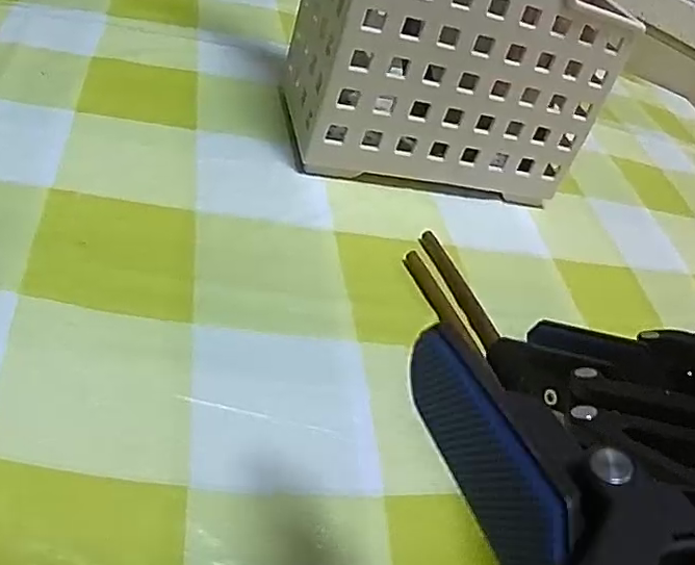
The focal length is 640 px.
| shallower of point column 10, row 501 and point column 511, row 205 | Point column 10, row 501 |
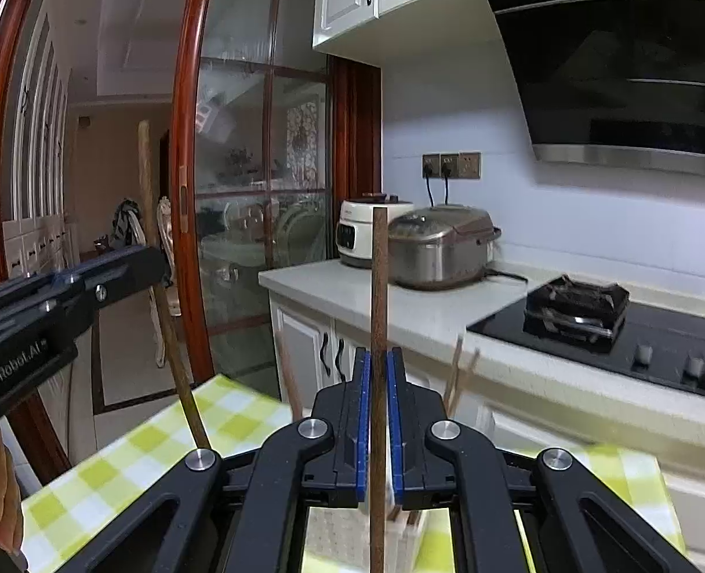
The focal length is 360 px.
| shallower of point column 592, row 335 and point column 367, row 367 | Point column 367, row 367 |
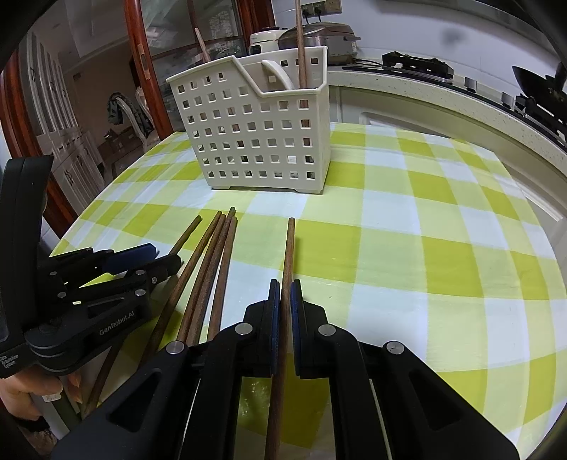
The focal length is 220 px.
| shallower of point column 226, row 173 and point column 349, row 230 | Point column 349, row 230 |
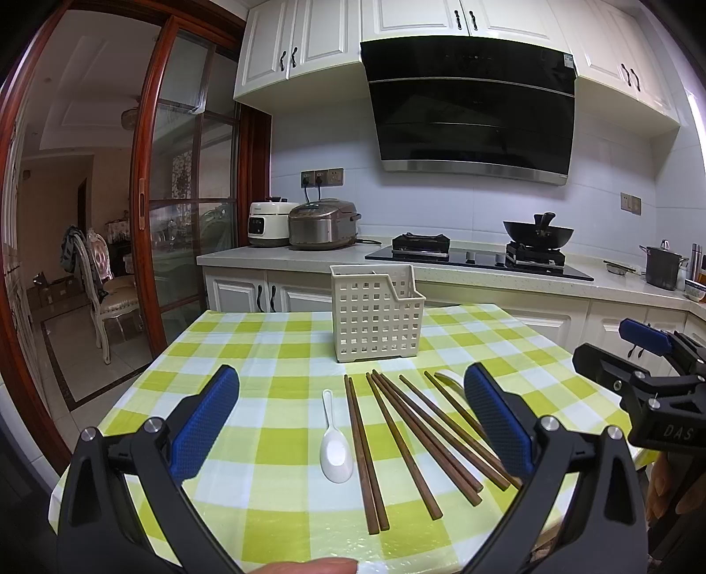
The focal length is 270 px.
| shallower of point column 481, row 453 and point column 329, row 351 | Point column 481, row 453 |
